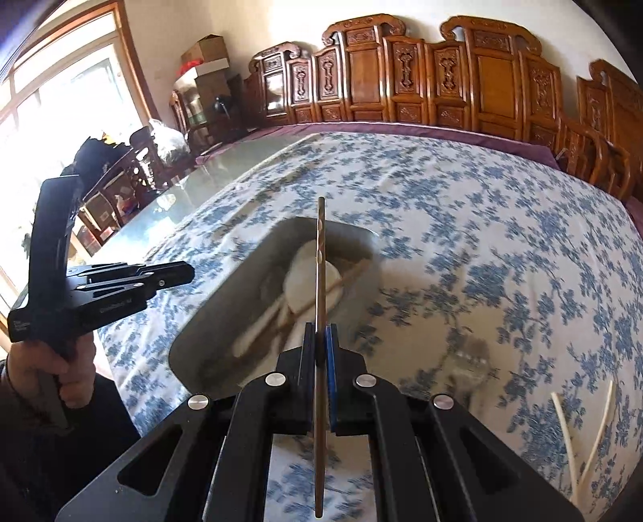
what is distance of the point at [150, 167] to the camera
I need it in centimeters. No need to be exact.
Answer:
126 cm
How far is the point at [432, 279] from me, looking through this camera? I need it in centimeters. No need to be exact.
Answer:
24 cm
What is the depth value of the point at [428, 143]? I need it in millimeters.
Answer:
508 mm
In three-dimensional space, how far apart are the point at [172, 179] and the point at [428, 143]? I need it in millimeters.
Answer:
1549 mm
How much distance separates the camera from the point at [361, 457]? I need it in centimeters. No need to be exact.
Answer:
14 cm
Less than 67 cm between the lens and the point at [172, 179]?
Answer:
Nope
